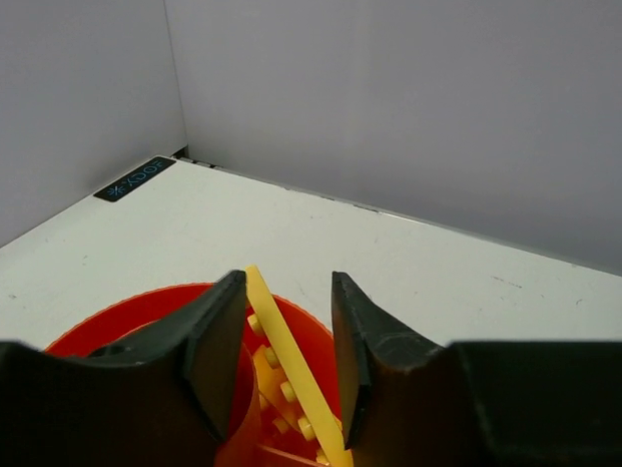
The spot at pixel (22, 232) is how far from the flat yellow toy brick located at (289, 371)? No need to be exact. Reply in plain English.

Measured in 3D, the distance from the flat yellow toy brick located at (289, 371) to the spot at pixel (22, 232) is 0.36 meters.

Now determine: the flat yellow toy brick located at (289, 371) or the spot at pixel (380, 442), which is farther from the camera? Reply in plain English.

Between the flat yellow toy brick located at (289, 371) and the spot at pixel (380, 442), the one lying at greater depth is the flat yellow toy brick located at (289, 371).

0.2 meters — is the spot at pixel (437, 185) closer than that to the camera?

no

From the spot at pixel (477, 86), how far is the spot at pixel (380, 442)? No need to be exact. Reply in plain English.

Measured point to point, the spot at pixel (477, 86) and the spot at pixel (380, 442) are 0.39 meters apart.

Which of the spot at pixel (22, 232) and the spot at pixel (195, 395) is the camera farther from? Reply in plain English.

In this photo, of the spot at pixel (22, 232) and the spot at pixel (195, 395), the more distant one is the spot at pixel (22, 232).

